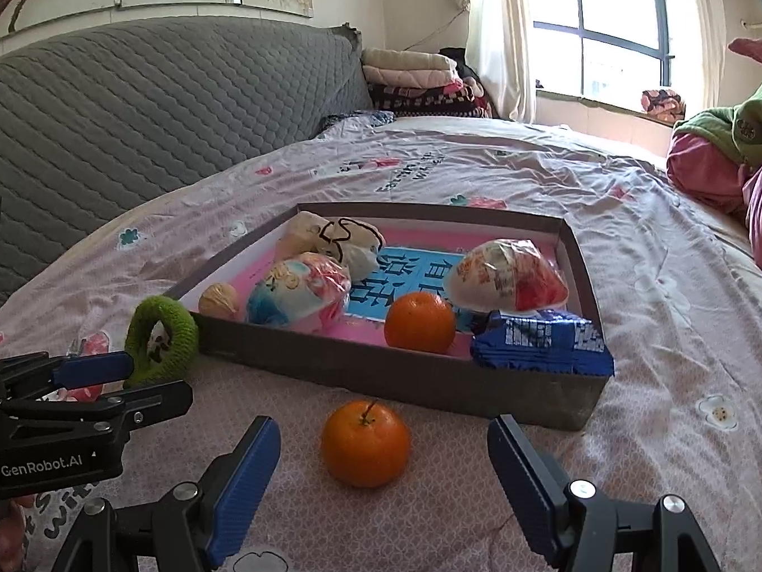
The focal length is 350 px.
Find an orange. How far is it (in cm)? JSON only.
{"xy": [366, 441], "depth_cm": 13.2}
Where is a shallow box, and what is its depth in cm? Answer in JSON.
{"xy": [432, 381], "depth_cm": 16.3}
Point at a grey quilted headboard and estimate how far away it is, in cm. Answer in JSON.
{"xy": [188, 122], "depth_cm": 69.8}
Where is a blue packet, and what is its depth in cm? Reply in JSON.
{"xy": [562, 343], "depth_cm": 13.8}
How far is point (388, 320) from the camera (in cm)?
19.1
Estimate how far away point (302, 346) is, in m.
0.18
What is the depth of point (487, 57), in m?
1.83
